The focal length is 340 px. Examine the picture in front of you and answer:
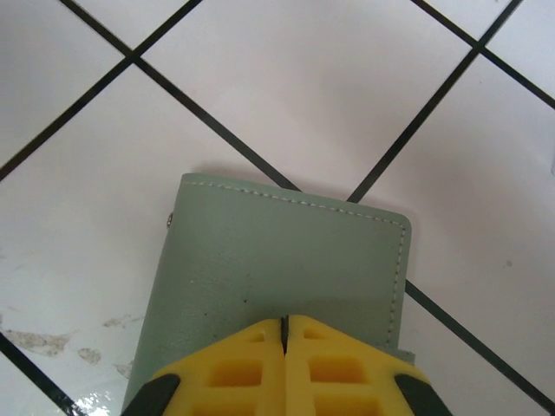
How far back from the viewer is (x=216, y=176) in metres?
0.111

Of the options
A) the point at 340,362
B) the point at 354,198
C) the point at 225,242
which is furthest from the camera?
the point at 354,198

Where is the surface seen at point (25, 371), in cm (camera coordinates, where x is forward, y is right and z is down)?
(10.7, -7.9, 5.0)

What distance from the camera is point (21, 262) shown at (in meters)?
0.113

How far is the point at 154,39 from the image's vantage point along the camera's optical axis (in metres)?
0.132

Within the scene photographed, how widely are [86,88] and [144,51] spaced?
2.6cm

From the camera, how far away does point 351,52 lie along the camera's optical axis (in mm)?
137

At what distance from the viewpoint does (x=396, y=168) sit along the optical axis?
0.129 m

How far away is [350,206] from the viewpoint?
11.0 cm

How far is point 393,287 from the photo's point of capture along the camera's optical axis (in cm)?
10.5

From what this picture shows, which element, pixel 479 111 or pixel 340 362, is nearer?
pixel 340 362

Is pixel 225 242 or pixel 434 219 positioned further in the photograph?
pixel 434 219

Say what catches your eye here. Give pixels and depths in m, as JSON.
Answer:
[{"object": "table", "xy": [347, 87], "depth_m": 0.134}]

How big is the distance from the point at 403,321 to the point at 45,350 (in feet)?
0.389

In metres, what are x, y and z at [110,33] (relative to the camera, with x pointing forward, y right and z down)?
(0.131, -0.065, -0.069)

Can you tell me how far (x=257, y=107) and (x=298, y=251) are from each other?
0.059 m

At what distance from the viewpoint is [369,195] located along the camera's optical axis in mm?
126

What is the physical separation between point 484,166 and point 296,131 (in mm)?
74
